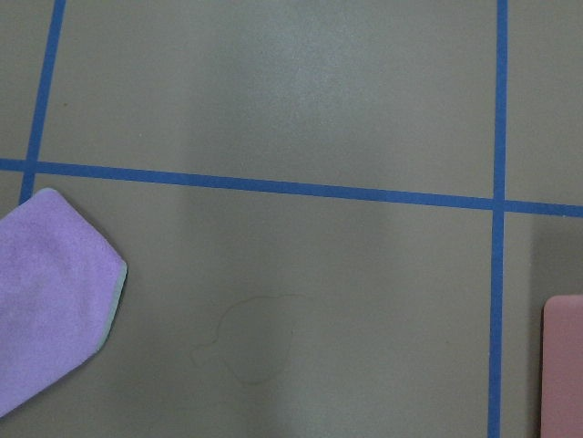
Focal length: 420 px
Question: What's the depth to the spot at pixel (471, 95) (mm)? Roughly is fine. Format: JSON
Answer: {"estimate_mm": 374}

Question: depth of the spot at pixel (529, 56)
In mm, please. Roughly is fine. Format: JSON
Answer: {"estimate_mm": 380}

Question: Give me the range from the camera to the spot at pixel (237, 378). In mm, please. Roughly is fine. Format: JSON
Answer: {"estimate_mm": 341}

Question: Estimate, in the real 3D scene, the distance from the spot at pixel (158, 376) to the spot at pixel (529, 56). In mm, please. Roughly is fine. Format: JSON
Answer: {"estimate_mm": 425}

